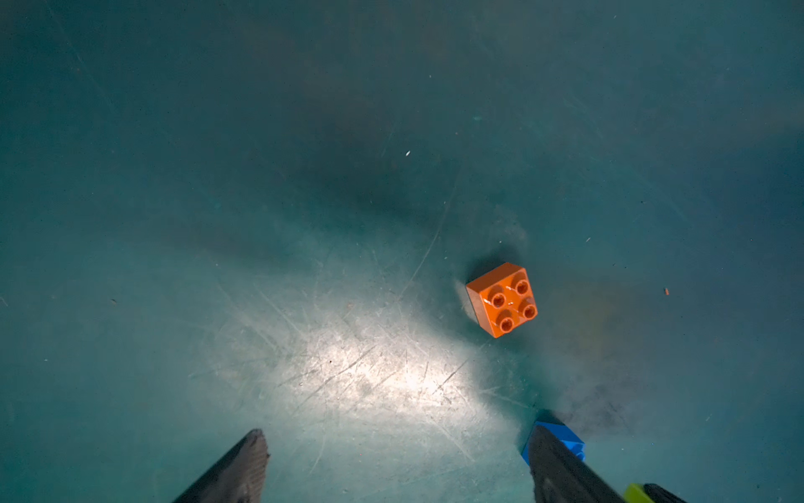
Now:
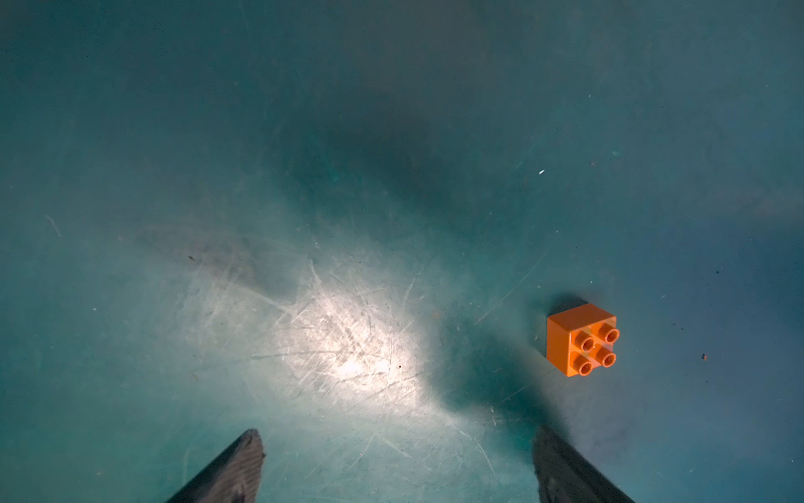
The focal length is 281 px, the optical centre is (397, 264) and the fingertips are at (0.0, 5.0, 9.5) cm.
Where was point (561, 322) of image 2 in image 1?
[475, 285]
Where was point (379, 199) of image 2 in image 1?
[261, 214]
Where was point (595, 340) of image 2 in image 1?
[506, 296]
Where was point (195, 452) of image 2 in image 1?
[161, 475]
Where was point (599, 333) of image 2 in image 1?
[511, 287]
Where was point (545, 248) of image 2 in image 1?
[438, 221]
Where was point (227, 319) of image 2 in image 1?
[157, 347]
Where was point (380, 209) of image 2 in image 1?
[265, 223]
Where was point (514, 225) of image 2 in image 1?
[399, 207]
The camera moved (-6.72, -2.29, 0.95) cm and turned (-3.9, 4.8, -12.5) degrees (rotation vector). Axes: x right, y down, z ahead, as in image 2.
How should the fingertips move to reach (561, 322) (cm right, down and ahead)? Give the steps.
Match in image 1: (475, 285)
Lens distortion: small
Without the rotation = (475, 285) rotated by (3.9, -4.8, 12.5) degrees = (446, 279)
Disparity in x = 446 − 561 = -115 px
Pixels from centre = 446 − 397 = 49 px
Depth = (focal length × move right − pixels from centre × move ahead) / disparity = (281 × (-6.72) − 49 × 0.95) / (-115) = (-1888.32 − 46.55) / (-115) = -1934.87 / (-115) = 16.8 cm
Right of the camera ≈ 9.8 cm
Down from the camera ≈ 3.2 cm
From the fingertips = (right, down, depth) − fingertips = (9.8, 3.2, 16.8) − (0.0, 5.0, 9.5) = (9.8, -1.8, 7.3) cm
Between the fingers? no
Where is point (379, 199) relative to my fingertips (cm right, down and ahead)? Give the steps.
Match in image 1: (261, 214)
Lens distortion: small
Without the rotation = (261, 214) rotated by (3.9, -4.8, 12.5) degrees = (245, 158)
Disparity in x = 245 − 379 = -134 px
Pixels from centre = 245 − 397 = -152 px
Depth = (focal length × move right − pixels from centre × move ahead) / disparity = (281 × (-6.72) − (-152) × 0.95) / (-134) = (-1888.32 − (-144.4)) / (-134) = -1743.92 / (-134) = 13.0 cm
Right of the camera ≈ -0.8 cm
Down from the camera ≈ -2.8 cm
From the fingertips = (right, down, depth) − fingertips = (-0.8, -2.8, 13.0) − (0.0, 5.0, 9.5) = (-0.8, -7.8, 3.5) cm
Between the fingers? no
